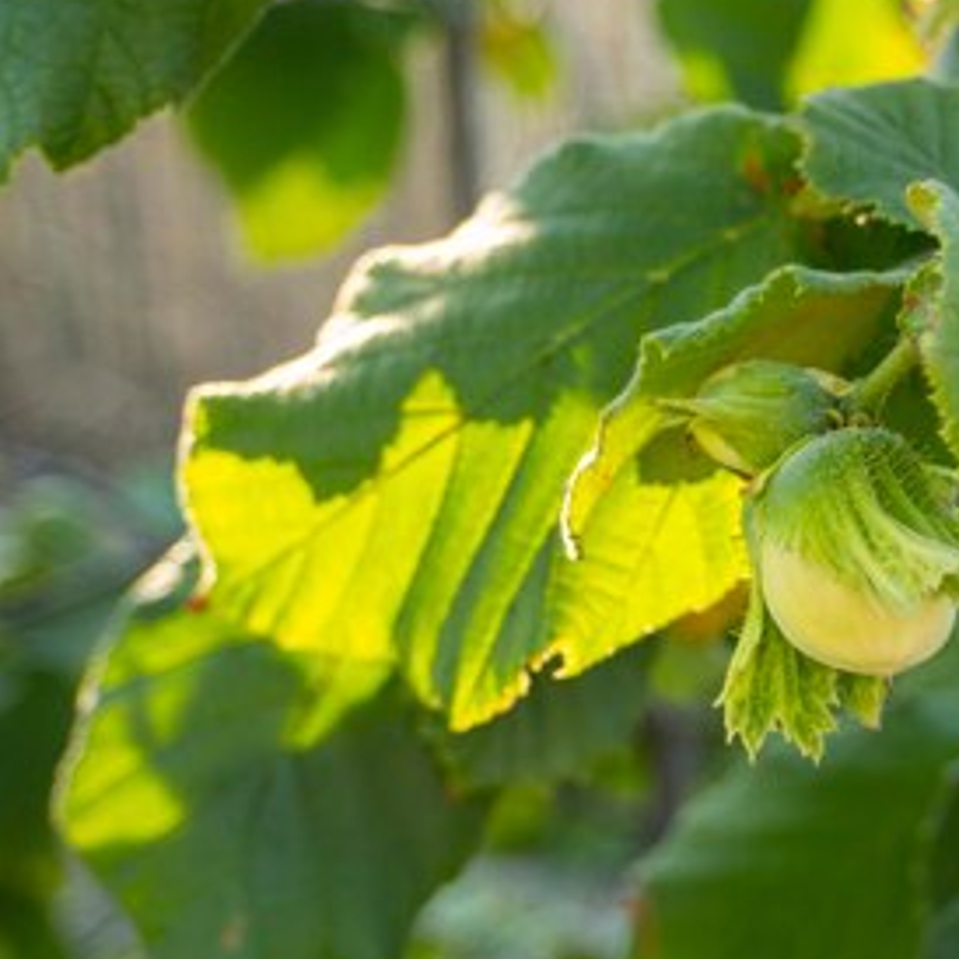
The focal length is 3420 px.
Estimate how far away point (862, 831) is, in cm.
45.0
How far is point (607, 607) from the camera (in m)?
0.31
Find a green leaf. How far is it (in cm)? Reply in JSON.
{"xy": [491, 428], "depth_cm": 33.4}
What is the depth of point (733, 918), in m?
0.45
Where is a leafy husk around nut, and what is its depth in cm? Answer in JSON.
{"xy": [845, 582], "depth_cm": 26.7}
